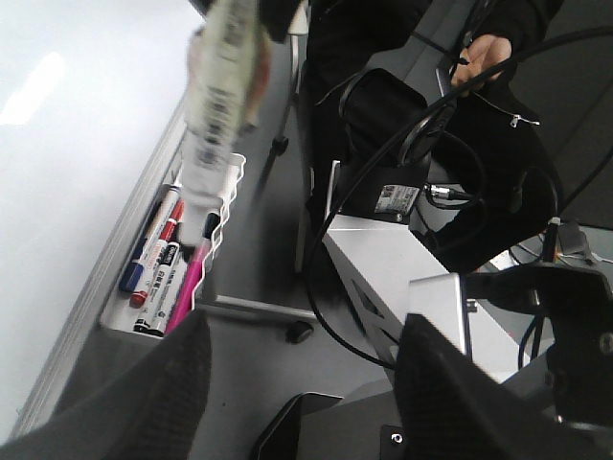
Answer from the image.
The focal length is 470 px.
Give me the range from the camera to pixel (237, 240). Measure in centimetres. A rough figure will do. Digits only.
137
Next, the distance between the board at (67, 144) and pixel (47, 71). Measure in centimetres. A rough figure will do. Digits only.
6
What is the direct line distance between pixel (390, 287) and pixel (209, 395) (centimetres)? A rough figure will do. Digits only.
67
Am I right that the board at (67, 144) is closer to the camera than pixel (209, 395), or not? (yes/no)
yes
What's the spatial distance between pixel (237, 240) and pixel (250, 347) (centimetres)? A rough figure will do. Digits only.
33
